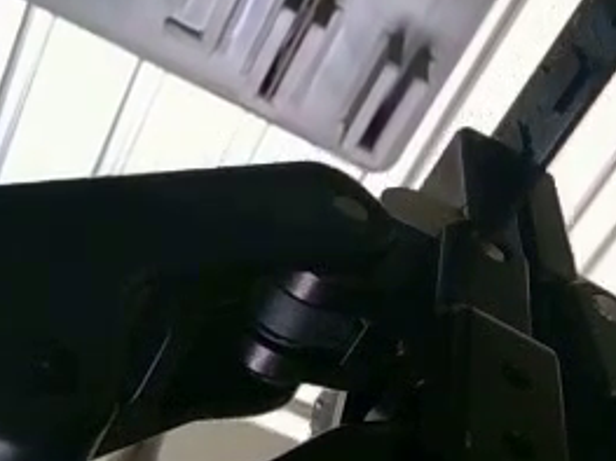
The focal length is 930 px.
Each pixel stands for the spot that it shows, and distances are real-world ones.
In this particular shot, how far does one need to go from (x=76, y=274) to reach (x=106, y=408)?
0.051ft

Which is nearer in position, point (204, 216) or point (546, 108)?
point (204, 216)

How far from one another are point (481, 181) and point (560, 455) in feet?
0.213

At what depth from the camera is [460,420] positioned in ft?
0.261

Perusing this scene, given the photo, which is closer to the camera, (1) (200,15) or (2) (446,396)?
(2) (446,396)

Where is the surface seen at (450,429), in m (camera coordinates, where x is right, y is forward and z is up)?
(0.012, 0.078, -0.017)

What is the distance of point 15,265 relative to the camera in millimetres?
85

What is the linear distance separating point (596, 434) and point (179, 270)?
1.88 inches

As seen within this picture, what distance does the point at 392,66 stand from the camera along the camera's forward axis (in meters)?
0.295

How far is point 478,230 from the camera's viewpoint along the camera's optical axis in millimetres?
124

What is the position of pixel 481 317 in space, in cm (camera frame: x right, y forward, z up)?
(1.8, 9.6, -0.9)

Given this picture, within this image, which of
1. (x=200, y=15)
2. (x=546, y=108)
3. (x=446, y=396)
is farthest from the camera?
(x=200, y=15)

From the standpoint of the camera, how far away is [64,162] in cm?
35.4

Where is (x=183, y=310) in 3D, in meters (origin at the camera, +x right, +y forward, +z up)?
(-0.012, 0.097, -0.008)

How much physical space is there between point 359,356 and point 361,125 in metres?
0.195

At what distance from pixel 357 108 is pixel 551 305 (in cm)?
18.7

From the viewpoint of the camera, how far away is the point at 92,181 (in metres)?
0.099

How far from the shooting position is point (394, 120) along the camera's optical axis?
298 millimetres

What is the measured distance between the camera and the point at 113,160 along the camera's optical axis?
1.148ft

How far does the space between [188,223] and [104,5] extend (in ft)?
0.754

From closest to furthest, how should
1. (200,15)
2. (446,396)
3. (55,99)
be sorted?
(446,396) → (200,15) → (55,99)

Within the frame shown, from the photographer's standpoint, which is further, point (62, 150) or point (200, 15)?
point (62, 150)

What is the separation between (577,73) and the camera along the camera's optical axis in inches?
5.43
